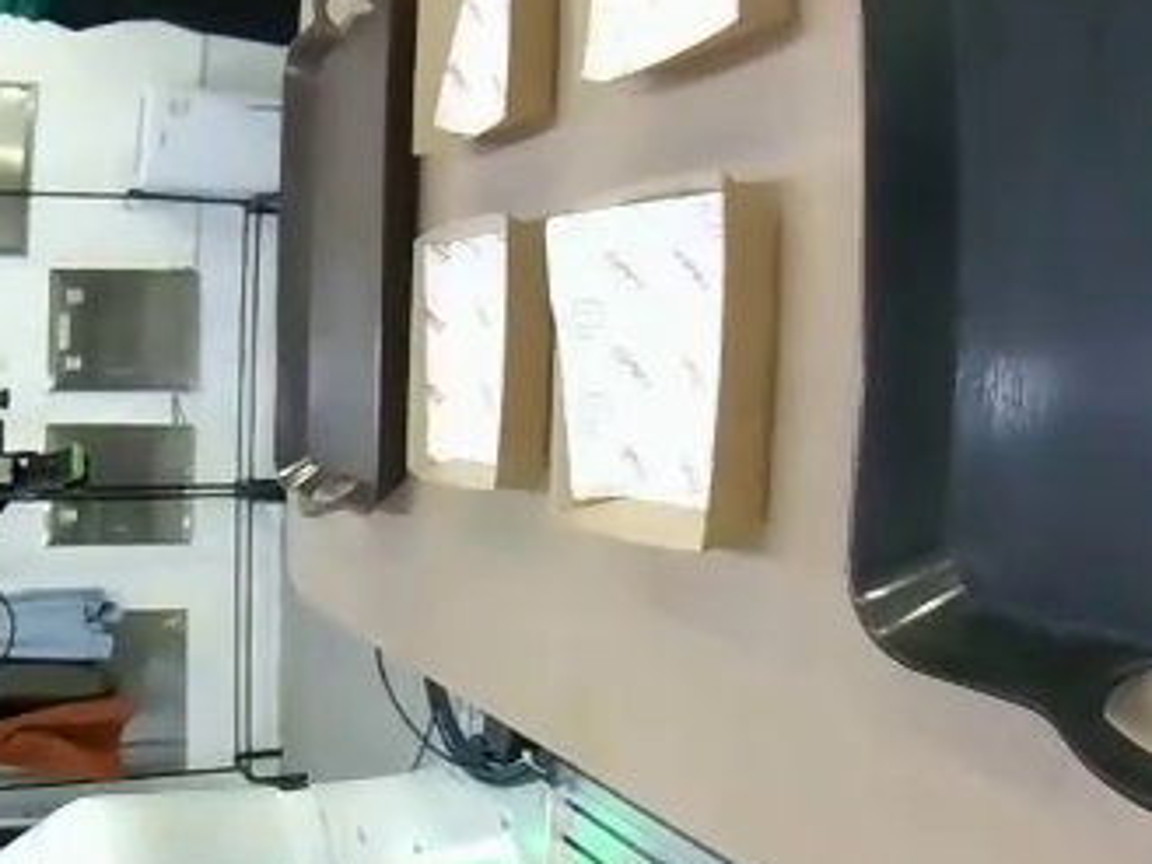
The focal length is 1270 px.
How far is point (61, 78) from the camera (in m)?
3.644
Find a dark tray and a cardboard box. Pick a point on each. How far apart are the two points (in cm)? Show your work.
Dark tray: pixel (348, 99), depth ≈ 92.9 cm
Cardboard box: pixel (660, 278), depth ≈ 50.3 cm
Difference across the image ≈ 30.1 cm
Depth difference = 92.9 − 50.3 = 42.6 cm
Distance = √(difference across the image² + depth difference²) = √(30.1² + 42.6²) = 52.2 cm
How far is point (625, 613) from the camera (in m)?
0.577
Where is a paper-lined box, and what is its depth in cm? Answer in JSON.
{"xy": [488, 57], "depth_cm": 64.9}
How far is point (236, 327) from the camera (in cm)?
402.7
